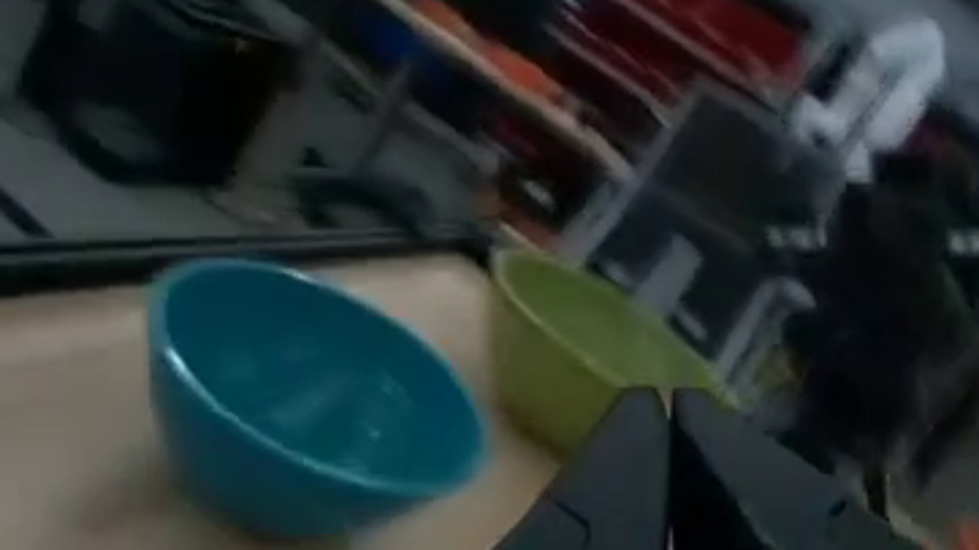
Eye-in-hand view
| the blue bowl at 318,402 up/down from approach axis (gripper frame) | down 14.4 centimetres |
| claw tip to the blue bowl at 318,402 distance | 34.3 centimetres |
